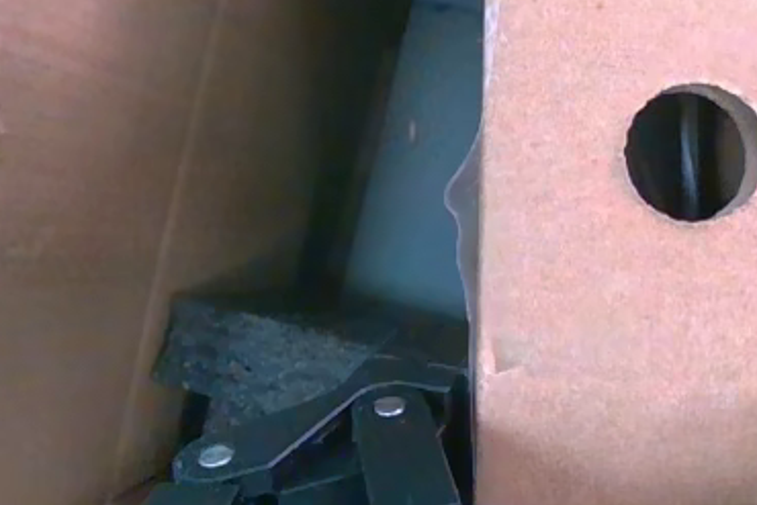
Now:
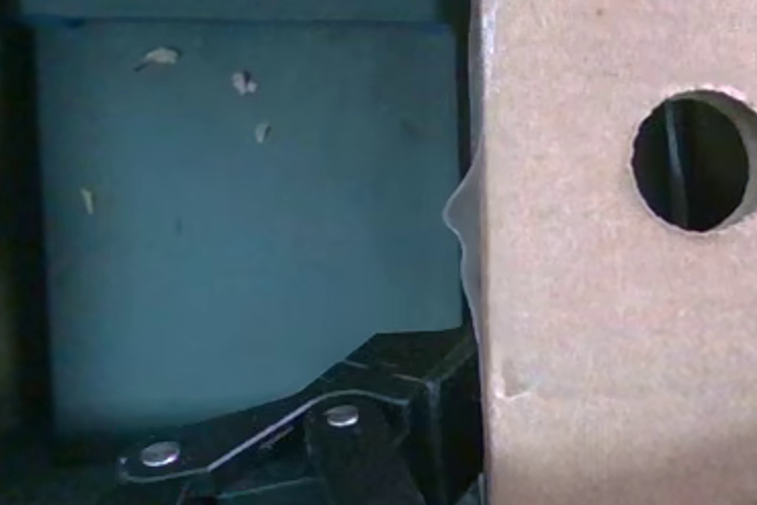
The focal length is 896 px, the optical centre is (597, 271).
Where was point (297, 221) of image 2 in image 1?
hidden
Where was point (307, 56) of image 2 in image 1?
hidden
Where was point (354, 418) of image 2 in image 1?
on the gripper
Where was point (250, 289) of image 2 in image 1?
hidden
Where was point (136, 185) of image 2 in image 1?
[450, 141]
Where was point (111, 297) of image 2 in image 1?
[410, 216]
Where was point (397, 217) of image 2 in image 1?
hidden
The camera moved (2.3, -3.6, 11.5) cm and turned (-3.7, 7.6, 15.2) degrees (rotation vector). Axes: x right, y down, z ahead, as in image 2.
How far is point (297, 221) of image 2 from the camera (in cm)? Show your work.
Same point in image 1: hidden, so can't triangulate
Estimated depth ≈ 38.1 cm
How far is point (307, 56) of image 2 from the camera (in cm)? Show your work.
Same point in image 1: hidden, so can't triangulate
Estimated depth ≈ 37.4 cm
